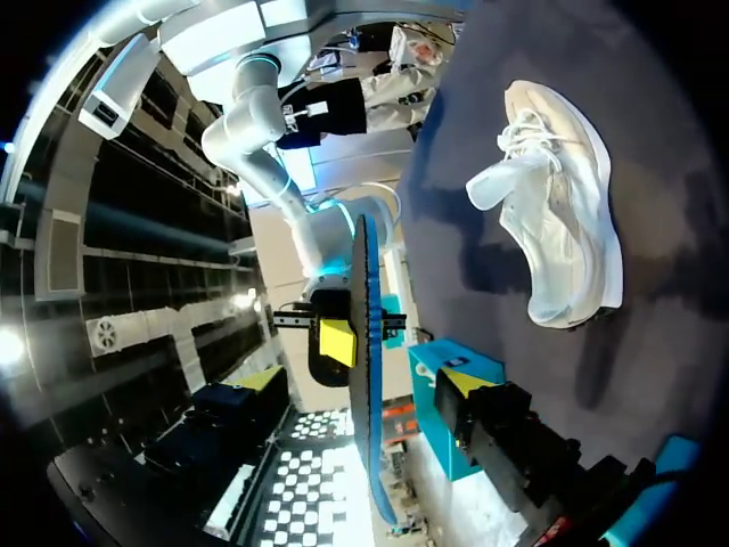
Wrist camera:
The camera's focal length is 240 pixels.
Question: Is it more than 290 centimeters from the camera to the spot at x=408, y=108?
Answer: No.

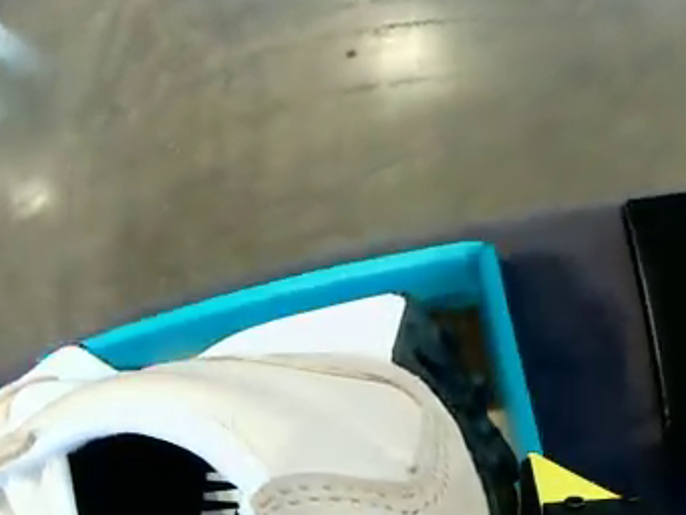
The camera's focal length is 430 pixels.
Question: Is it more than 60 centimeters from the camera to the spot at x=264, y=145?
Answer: Yes.

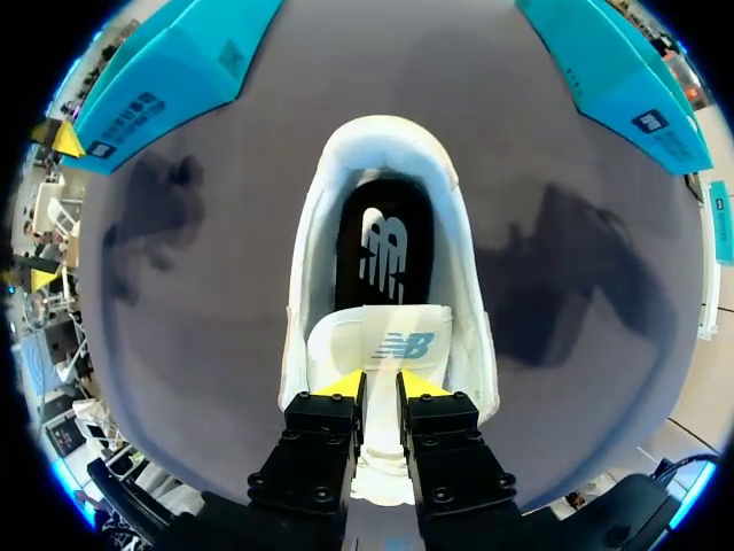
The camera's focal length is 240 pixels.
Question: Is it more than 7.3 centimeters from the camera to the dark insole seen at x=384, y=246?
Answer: Yes.

